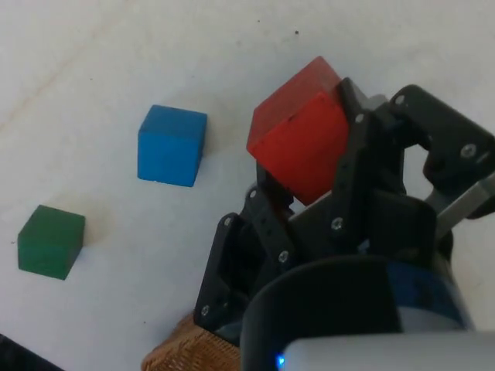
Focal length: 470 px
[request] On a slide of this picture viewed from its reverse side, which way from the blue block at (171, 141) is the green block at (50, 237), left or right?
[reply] Right.
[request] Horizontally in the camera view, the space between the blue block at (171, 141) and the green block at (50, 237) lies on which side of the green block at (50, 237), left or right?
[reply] Right.
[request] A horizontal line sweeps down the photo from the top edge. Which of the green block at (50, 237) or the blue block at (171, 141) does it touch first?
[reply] The blue block.
